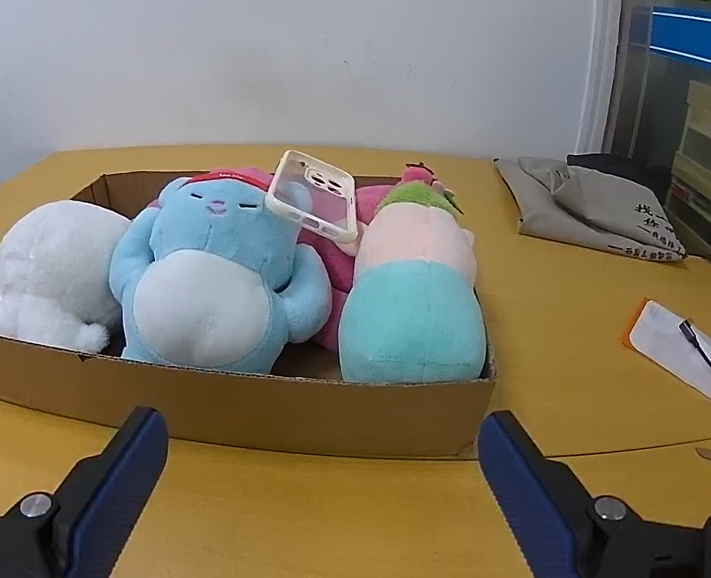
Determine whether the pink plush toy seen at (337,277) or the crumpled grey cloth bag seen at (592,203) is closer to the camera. the pink plush toy
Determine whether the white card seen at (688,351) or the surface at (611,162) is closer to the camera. the white card seen at (688,351)
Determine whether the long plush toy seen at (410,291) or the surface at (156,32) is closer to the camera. the long plush toy seen at (410,291)
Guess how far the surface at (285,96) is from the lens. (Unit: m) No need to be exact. 0.92 meters
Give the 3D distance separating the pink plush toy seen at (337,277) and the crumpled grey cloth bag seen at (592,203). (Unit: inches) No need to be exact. 20 inches
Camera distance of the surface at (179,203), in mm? 327 millimeters
